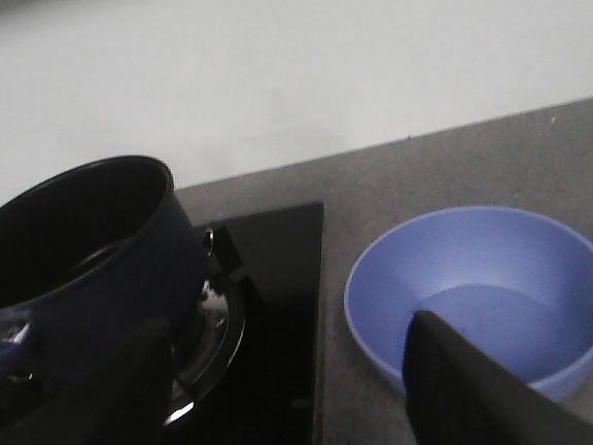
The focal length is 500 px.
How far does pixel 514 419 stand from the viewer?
2.84 inches

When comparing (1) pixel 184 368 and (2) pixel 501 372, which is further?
(1) pixel 184 368

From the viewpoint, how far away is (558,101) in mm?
562

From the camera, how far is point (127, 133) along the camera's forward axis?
0.606 meters

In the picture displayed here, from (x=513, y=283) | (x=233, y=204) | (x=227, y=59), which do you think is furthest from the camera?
(x=233, y=204)

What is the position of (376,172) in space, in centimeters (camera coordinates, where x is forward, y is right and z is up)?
(55.1, 8.7, 5.5)

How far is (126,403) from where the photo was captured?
85 mm

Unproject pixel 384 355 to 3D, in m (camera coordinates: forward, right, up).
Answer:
(0.335, 0.058, -0.088)

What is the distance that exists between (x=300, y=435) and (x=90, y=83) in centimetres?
44.5

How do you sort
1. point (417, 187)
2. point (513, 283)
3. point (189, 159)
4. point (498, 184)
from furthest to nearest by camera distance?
point (189, 159) > point (417, 187) > point (498, 184) > point (513, 283)

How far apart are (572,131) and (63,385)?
0.501 m

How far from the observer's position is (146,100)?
57.8 centimetres

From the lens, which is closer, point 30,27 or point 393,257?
point 393,257

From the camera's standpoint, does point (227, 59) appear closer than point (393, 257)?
No

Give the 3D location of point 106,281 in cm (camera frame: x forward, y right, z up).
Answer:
(30.2, -11.3, -3.5)

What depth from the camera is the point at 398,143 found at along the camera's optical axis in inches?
23.00

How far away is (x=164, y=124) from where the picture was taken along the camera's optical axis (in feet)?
1.957

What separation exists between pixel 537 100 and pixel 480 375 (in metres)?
0.556

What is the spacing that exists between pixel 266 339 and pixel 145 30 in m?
0.349

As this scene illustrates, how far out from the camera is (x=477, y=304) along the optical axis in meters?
0.360

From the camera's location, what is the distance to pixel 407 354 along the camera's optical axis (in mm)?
114

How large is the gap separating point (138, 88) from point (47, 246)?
224 millimetres

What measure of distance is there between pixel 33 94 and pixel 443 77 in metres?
0.462
